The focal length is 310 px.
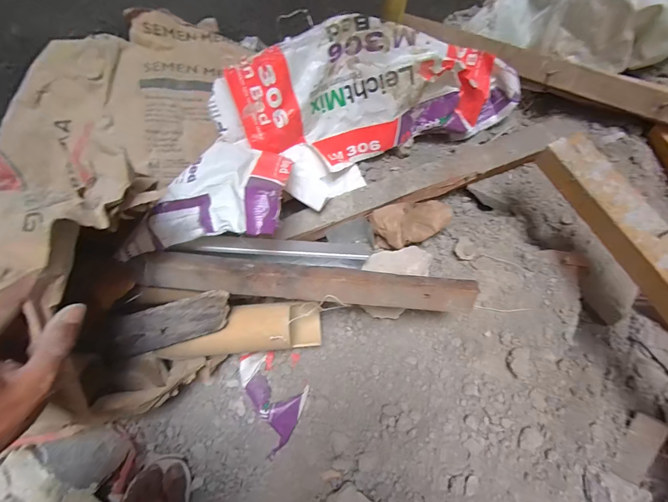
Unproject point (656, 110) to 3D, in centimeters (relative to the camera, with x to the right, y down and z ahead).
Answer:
(56.1, -24.3, 52.8)

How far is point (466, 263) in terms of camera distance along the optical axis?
1.646ft

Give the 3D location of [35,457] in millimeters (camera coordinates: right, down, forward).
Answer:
(-417, 289, 436)

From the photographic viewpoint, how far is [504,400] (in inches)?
17.58

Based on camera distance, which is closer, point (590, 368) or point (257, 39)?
point (590, 368)

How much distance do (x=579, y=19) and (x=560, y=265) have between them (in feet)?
1.52

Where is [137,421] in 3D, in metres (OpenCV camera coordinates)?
(-0.316, 0.275, 0.499)

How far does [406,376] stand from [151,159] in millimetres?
525

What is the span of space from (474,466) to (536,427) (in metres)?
0.11

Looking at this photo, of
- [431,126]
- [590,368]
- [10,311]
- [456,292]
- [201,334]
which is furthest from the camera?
[431,126]

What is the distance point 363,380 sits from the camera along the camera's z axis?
0.48m

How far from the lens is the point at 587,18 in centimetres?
55.3

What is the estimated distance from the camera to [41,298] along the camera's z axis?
10.11 inches

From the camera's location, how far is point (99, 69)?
0.51 meters

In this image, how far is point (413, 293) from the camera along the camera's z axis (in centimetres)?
37.9

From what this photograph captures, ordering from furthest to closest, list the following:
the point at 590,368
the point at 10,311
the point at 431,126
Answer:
1. the point at 431,126
2. the point at 590,368
3. the point at 10,311

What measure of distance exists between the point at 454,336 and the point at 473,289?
13.3 cm

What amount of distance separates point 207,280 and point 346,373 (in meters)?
0.25

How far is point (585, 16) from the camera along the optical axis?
0.55m

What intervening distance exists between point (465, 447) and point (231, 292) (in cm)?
39.9

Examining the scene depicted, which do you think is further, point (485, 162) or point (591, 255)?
point (485, 162)

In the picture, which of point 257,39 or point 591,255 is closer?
point 591,255

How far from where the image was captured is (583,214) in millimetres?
404
